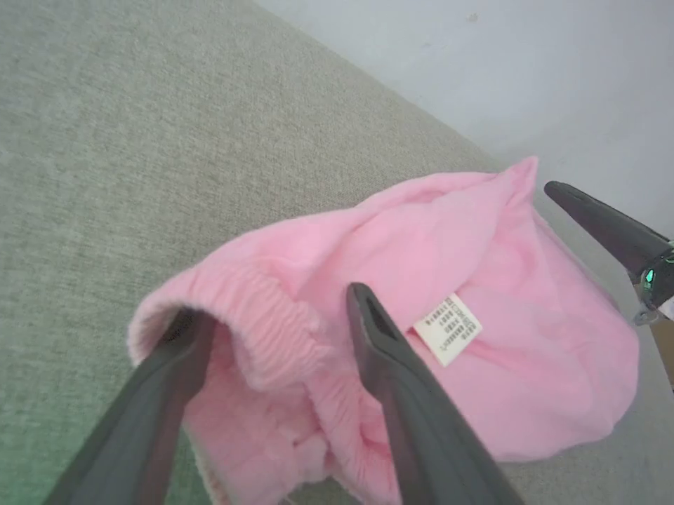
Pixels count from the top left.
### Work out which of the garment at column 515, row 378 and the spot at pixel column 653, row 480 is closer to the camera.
garment at column 515, row 378

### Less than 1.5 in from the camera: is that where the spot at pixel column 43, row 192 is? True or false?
False.

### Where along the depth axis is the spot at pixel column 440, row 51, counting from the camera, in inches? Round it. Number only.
16

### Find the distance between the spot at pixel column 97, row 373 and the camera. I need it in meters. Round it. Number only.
0.09

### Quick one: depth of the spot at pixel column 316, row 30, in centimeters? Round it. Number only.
37

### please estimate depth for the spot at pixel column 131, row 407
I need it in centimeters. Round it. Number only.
6

